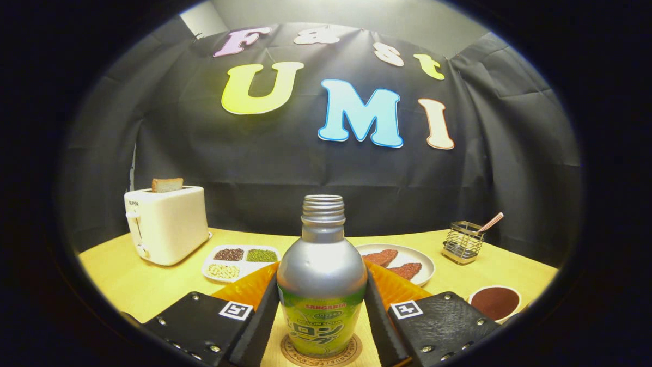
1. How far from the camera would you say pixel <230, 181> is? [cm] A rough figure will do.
About 53 cm
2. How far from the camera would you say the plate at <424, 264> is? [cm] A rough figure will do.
About 30 cm
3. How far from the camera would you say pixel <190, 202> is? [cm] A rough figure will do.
About 30 cm
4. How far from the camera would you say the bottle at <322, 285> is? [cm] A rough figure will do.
About 9 cm
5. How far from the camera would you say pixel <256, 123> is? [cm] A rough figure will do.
About 54 cm
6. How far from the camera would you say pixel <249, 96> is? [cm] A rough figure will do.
About 53 cm
